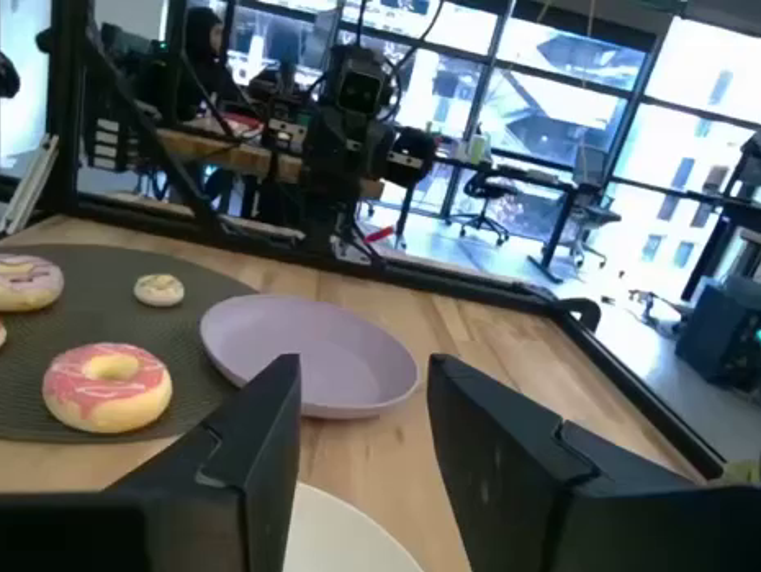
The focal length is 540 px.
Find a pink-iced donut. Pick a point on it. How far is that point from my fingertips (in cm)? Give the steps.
Where the fingertips would meet: at (377, 385), depth ≈ 10.9 cm
Pink-iced donut: at (107, 379), depth ≈ 35.7 cm
Forward = object depth − fingertip depth = 35.7 − 10.9 = 24.8 cm
Right of the fingertips ≈ -15.7 cm
Down from the fingertips ≈ 3.8 cm
Straight-line distance = √(forward² + right² + down²) = √(24.8² + (-15.7)² + 3.8²) = 29.6 cm
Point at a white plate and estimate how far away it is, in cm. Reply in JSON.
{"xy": [347, 556], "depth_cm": 28.9}
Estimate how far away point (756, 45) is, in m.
3.928
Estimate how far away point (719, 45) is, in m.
3.957
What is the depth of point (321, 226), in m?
0.755
